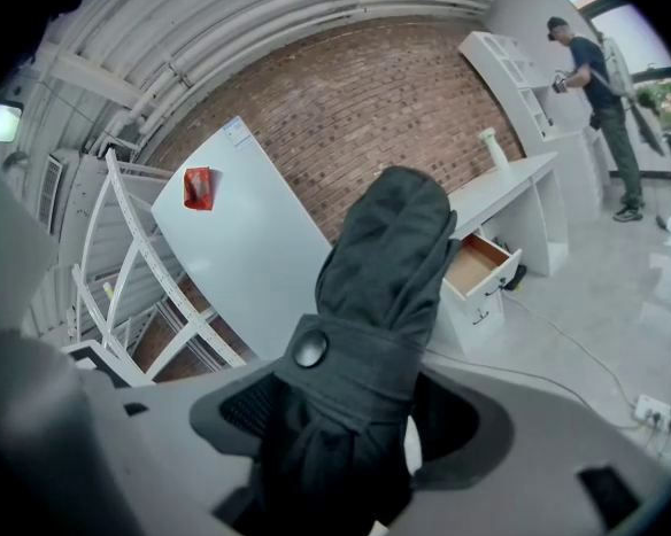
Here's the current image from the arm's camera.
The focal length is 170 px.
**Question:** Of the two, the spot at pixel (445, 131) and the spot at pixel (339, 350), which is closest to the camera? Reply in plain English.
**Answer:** The nearer one is the spot at pixel (339, 350).

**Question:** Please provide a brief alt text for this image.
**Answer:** Robot's view of a room with a brick wall

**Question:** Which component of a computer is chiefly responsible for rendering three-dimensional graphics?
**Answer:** The graphics processing unit (GPU)

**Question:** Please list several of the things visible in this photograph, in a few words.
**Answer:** Dark folded fabric item, white tables, red packet, drawers, person

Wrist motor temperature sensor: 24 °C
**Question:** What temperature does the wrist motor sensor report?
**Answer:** The wrist motor sensor reports a temperature of 24 °C.

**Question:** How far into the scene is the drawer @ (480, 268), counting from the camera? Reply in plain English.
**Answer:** The drawer @ (480, 268) sits about 65.3cm away.

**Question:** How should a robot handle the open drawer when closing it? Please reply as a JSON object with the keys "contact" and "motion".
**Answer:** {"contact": "drawer front", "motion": "push straight in, slowly and evenly"}

